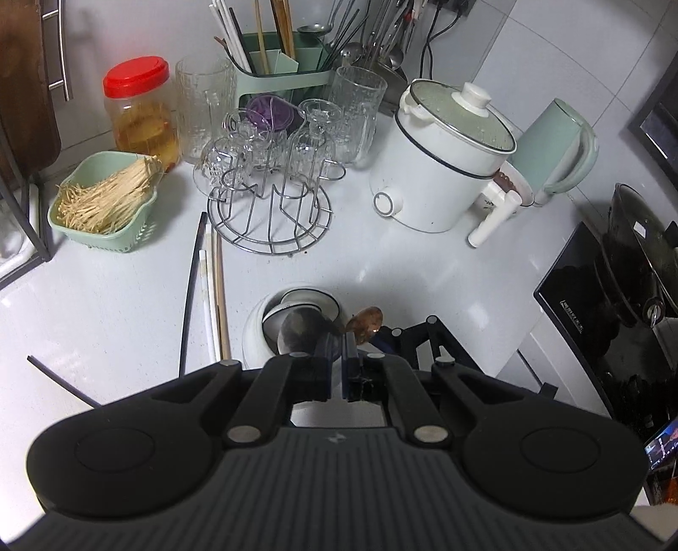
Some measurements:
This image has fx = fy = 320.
the spot at (277, 179) depth value (metres) ... 0.448
3D dist the spot at (591, 351) to the spot at (282, 215) (metres) ... 0.580
nearer the camera, the spot at (229, 368) or the spot at (237, 480) ... spot at (237, 480)
the spot at (182, 78) depth estimate (metres) ... 0.317
lens-to-spot at (591, 351) distance (metres) ... 0.424
the spot at (229, 368) distance from the spot at (277, 179) (metres) ... 0.395
the spot at (282, 215) z distance from camera (metres) ... 0.416
